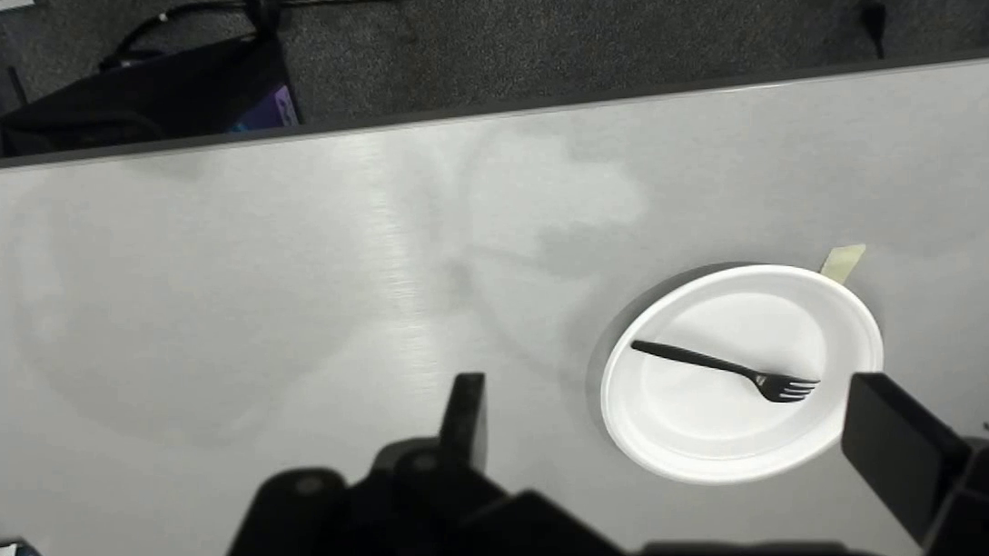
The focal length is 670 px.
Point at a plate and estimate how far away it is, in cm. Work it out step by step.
Pixel: (758, 320)
Opposite edges: (601, 414), (881, 334)
Apparent span = √((881 - 601)² + (414 - 334)²) = 291 px
True span ≈ 22.5 cm
Distance = focal length × true span / apparent span = 670 × 22.5 / 291 = 51.8 cm
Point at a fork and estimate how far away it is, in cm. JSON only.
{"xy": [725, 368], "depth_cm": 53.9}
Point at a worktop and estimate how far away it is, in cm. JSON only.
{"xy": [312, 327], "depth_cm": 53.4}
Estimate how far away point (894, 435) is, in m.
0.138
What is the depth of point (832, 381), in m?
0.556
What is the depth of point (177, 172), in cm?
46.8
